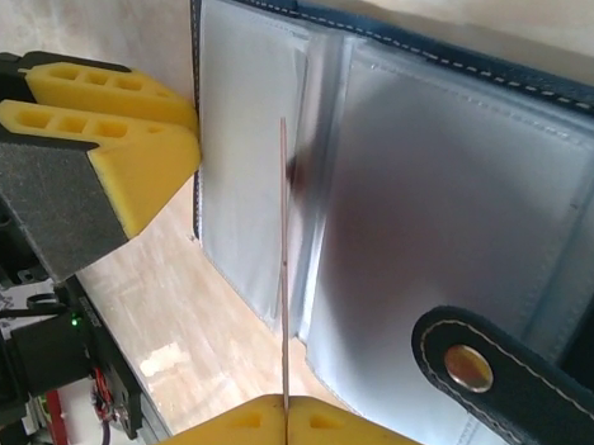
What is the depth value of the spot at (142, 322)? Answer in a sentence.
From the viewpoint of this photo, the spot at (142, 322) is 328 millimetres away.
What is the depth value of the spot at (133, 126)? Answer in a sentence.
From the viewpoint of this photo, the spot at (133, 126) is 165 millimetres away.
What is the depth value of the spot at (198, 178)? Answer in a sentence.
From the viewpoint of this photo, the spot at (198, 178) is 194 millimetres away.
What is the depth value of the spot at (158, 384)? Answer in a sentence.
From the viewpoint of this photo, the spot at (158, 384) is 336 millimetres away.
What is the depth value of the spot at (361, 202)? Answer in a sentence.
From the viewpoint of this photo, the spot at (361, 202) is 121 millimetres away.
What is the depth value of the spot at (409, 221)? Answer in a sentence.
From the viewpoint of this photo, the spot at (409, 221) is 110 millimetres away.
